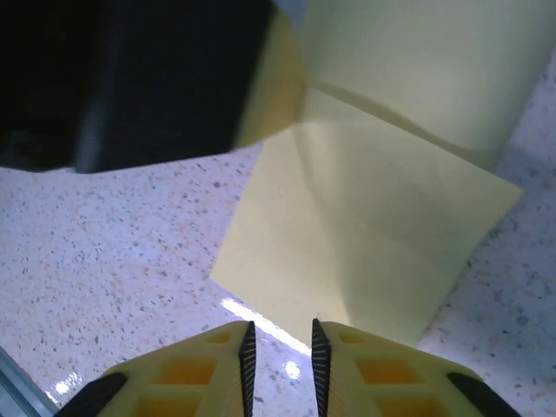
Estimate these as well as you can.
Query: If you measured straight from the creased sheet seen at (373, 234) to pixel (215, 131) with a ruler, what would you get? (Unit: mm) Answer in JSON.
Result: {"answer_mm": 90}
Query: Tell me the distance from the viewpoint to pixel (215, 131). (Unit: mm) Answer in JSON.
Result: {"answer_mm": 81}
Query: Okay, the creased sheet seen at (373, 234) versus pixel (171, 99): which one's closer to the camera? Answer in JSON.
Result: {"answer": "pixel (171, 99)"}
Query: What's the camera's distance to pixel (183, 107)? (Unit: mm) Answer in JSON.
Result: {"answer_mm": 75}
